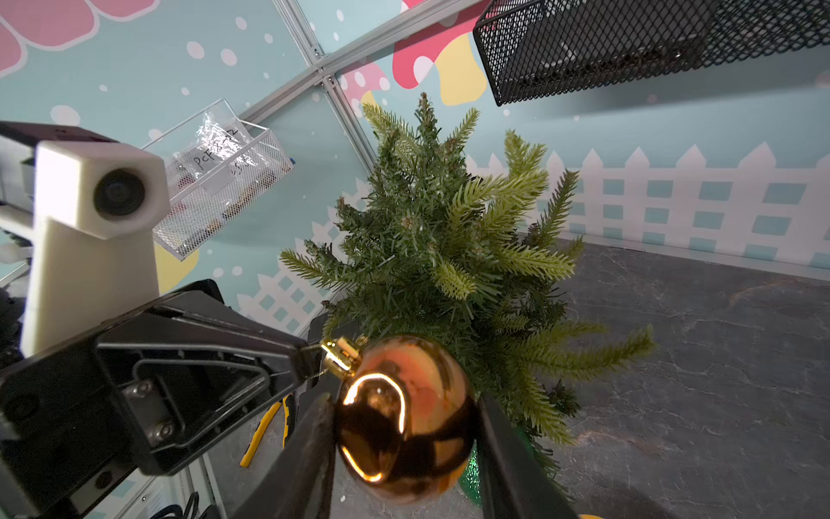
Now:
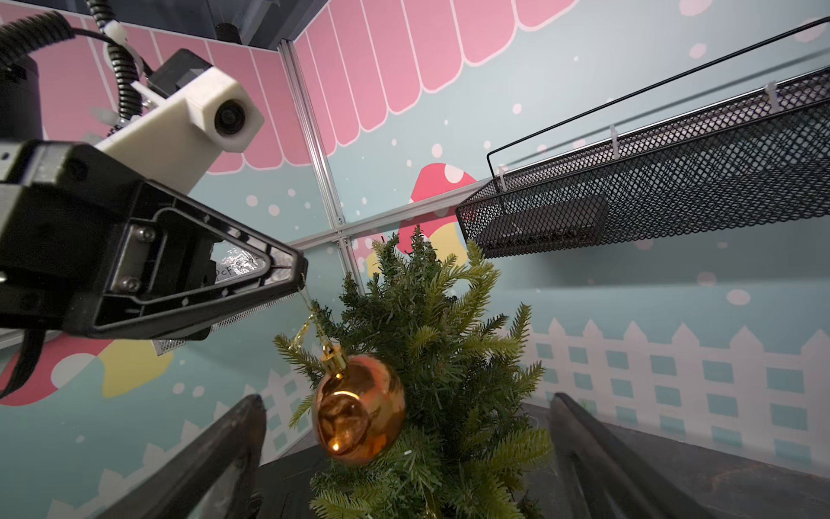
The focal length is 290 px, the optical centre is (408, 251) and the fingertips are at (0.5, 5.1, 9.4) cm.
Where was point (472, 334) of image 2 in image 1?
[507, 250]
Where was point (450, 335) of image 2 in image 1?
[481, 253]
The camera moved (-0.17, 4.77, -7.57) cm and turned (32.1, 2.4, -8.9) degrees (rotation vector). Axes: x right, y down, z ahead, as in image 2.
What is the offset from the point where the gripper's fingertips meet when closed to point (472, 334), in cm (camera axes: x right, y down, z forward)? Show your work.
In image 1: (507, 250)
Lens distortion: small
With the camera's turn undone = (507, 250) rotated by (-32.1, -2.4, 8.9) degrees = (495, 448)
Shift in y = 448 − 334 = 114 px
Pixels from centre = 448 − 251 = 197 px
Depth = (focal length × move down − pixels from centre × move ahead) / shift = (290 × 4.77 − 197 × (-7.57)) / 114 = (1383.3 − (-1491.29)) / 114 = 2874.59 / 114 = 25.2 cm
Right of the camera ≈ 5.5 cm
Down from the camera ≈ 6.7 cm
Offset = (right, down, depth) − fingertips = (5.5, 6.7, 25.2) − (0.5, 5.1, 9.4) = (5.0, 1.6, 15.8) cm
Between the fingers? no
